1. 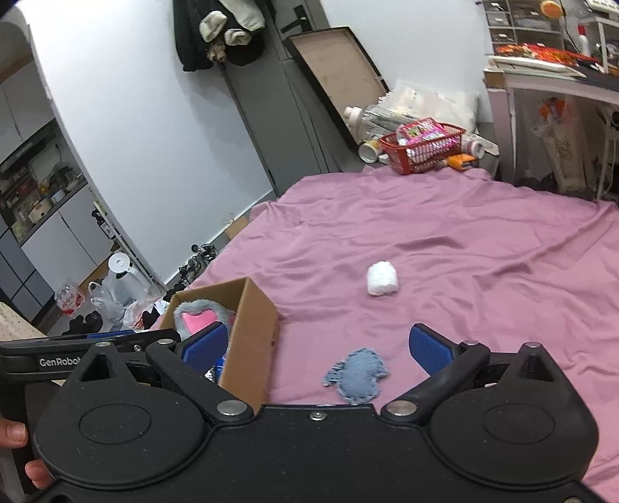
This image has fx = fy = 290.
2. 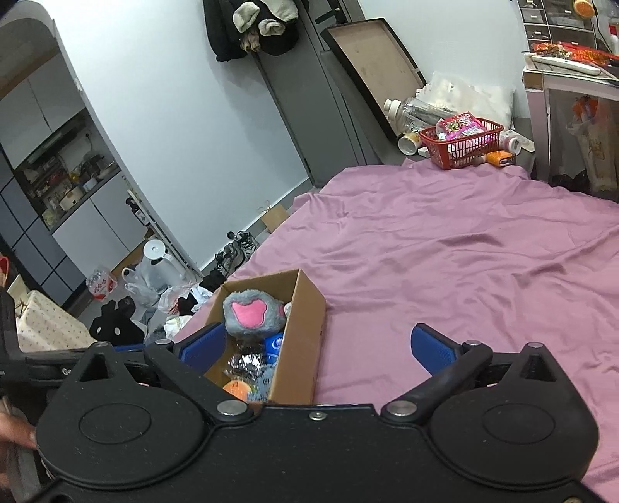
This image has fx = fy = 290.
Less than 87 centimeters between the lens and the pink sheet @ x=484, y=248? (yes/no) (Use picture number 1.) Yes.
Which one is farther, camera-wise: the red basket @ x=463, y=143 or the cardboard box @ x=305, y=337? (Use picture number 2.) The red basket.
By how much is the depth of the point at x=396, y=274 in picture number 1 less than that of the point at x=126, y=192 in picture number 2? 167.0 centimeters.
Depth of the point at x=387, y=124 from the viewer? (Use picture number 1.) Approximately 77.6 centimeters.
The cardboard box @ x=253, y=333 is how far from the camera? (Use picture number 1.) Approximately 34.7 centimeters.
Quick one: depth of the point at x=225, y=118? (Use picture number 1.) Approximately 148.0 centimeters.
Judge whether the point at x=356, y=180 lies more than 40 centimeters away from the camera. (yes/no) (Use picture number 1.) Yes.
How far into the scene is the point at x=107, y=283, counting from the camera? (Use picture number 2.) Approximately 196.9 centimeters.
